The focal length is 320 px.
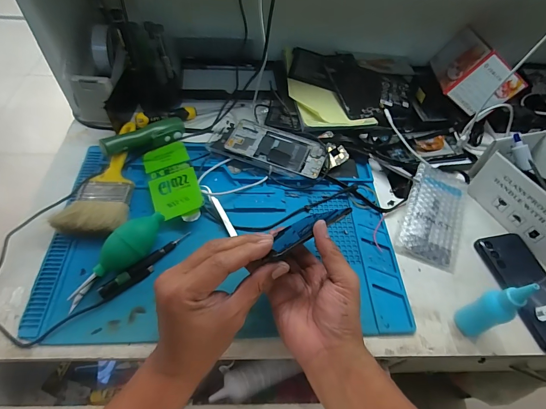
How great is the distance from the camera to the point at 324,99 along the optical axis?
0.598 metres

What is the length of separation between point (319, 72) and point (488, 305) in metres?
0.479

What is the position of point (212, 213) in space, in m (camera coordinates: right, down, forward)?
(-0.089, 0.014, 0.476)

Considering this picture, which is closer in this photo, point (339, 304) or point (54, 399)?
point (339, 304)

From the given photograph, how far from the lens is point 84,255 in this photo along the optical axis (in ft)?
1.438

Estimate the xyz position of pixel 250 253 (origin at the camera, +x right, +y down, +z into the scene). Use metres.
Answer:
(-0.020, 0.044, 0.286)

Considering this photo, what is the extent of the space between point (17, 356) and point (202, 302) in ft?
0.844

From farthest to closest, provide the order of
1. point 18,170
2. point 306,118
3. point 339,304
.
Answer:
point 18,170 > point 306,118 > point 339,304

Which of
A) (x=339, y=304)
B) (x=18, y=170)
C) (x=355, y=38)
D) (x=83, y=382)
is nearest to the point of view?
(x=339, y=304)

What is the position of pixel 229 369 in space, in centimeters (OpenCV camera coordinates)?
(-5.6, 21.0, 40.9)

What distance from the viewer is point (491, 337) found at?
41.4 cm

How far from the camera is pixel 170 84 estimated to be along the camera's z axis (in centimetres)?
58.6

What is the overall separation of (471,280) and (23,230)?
0.626 m

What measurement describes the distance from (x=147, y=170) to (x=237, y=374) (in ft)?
1.071

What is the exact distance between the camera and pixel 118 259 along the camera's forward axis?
40.4 cm

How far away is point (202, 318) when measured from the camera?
0.270 meters

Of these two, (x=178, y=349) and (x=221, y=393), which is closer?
(x=178, y=349)

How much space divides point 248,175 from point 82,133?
1.012ft

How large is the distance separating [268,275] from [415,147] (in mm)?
416

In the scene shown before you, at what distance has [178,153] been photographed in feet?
1.756

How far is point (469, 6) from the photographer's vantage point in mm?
635

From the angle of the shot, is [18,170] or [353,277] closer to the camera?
[353,277]

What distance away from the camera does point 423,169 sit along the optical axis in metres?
0.545
